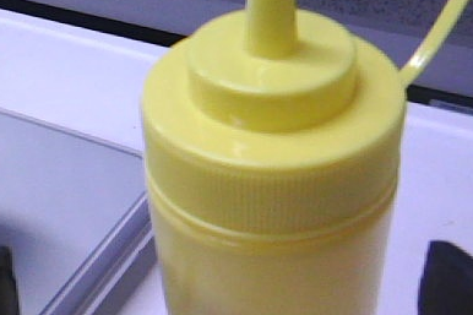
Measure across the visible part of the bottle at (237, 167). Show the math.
Real span: about 6.0 cm
Opposite edges: (145, 155), (396, 189)
Span in pixels = sqrt((396 - 145)^2 + (189 - 155)^2) = 253 px
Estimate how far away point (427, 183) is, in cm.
34.5
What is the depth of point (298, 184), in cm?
12.4
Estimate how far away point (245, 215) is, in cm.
13.0
